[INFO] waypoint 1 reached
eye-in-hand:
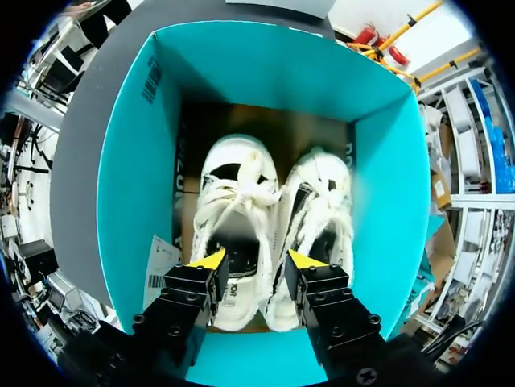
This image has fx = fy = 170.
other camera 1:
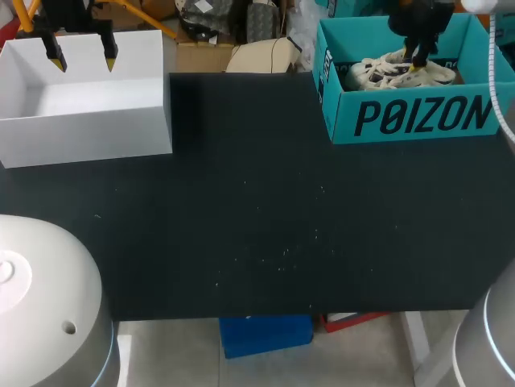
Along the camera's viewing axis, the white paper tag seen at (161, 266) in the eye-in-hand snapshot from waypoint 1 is 0.149 metres out.
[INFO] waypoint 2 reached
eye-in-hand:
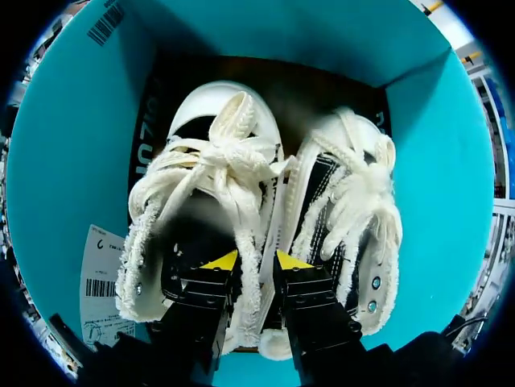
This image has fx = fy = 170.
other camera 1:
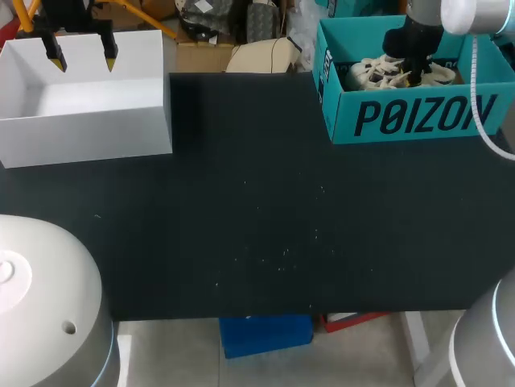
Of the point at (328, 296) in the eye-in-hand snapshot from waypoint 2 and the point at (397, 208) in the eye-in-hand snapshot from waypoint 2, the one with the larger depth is the point at (397, 208) in the eye-in-hand snapshot from waypoint 2.
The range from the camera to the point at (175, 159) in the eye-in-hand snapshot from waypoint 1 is 0.186 metres.
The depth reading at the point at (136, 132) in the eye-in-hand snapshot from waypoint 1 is 0.104 metres.
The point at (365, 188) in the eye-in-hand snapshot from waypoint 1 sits 0.206 metres from the camera.
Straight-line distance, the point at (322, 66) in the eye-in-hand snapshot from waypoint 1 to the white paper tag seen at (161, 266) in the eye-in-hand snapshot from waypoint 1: 0.269 metres.
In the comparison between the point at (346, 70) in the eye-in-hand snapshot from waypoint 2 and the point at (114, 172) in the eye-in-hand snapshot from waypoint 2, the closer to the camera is the point at (114, 172) in the eye-in-hand snapshot from waypoint 2.
